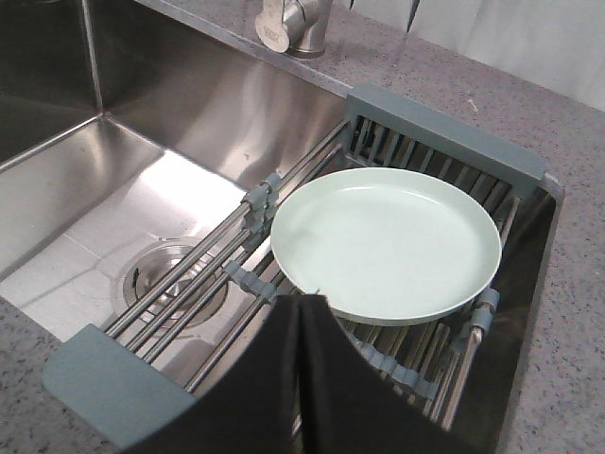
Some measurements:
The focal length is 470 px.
- narrower than 20 cm, the plate? True or false?
- True.
- closer one? the rack / the plate
- The rack.
